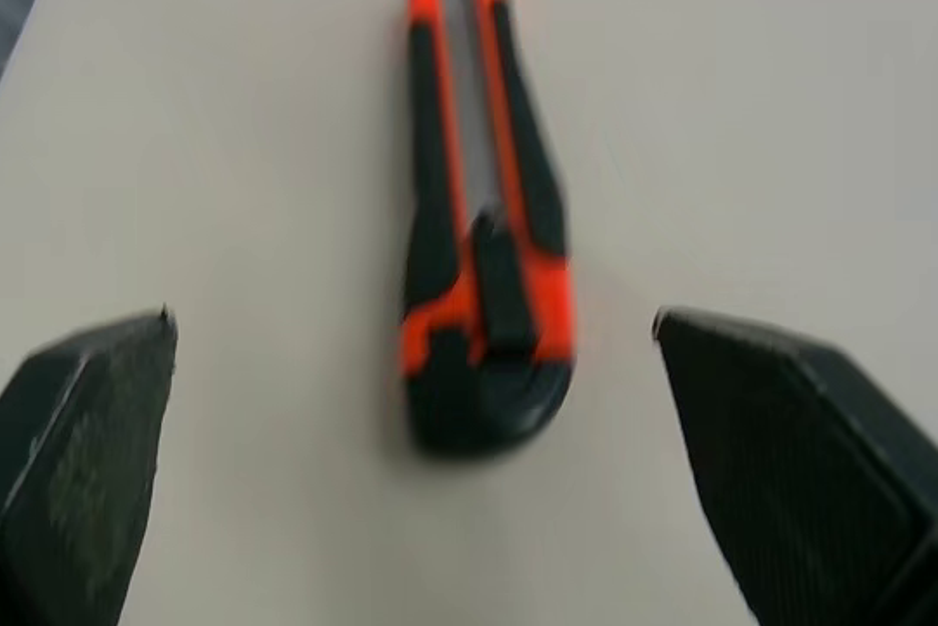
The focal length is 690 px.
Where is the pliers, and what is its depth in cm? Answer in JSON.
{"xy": [489, 319], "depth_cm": 15.1}
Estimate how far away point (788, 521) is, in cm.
6.8
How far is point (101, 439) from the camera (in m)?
0.07
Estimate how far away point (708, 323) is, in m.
0.09
